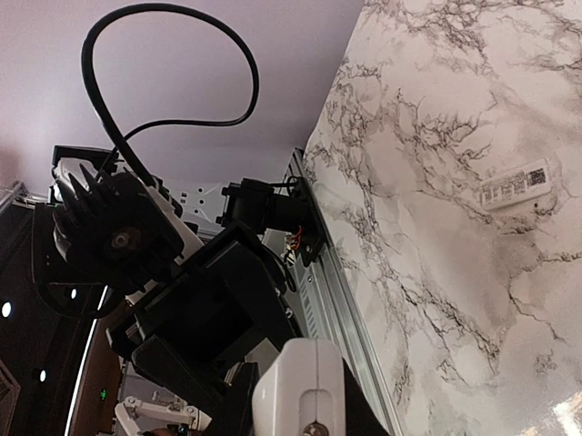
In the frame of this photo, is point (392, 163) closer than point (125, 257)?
No

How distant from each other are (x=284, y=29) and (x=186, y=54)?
0.201 metres

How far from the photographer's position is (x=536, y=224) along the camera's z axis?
0.155 m

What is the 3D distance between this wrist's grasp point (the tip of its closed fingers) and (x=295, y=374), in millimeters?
36

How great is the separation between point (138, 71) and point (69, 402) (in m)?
4.195

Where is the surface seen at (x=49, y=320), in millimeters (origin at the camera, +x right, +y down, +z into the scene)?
(-3187, 1420, 3271)

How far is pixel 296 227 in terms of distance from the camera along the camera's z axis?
0.532 metres

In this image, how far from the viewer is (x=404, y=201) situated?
304 mm

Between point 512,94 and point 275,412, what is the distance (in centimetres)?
25.5

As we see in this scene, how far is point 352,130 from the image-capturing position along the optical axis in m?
0.449

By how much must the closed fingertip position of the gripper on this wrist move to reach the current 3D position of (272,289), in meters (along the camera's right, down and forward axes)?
(-0.007, -0.018, 0.044)

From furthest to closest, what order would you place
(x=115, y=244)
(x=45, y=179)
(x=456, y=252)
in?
(x=45, y=179), (x=456, y=252), (x=115, y=244)

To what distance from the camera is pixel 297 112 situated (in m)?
0.652

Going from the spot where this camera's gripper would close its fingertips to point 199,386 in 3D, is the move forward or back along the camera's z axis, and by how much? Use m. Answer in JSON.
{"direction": "forward", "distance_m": 0.024}

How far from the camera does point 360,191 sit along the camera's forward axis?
1.295 feet

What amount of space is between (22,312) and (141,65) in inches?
151.72

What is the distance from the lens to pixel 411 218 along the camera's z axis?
286mm

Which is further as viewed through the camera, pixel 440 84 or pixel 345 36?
pixel 345 36

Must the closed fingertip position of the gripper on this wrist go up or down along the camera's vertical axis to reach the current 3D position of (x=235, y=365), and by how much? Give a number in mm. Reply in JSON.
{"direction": "down", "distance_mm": 41}

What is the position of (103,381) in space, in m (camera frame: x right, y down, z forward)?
(-2.466, 2.256, 3.374)

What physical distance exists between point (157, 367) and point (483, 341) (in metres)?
0.204

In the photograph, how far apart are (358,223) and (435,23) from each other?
0.262 meters

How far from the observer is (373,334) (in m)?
0.302

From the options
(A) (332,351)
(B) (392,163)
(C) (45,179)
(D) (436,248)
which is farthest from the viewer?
(C) (45,179)

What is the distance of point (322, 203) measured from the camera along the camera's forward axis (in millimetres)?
510

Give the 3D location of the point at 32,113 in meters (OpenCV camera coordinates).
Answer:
(-0.606, -0.247, 0.557)

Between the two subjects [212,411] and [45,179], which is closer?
[212,411]
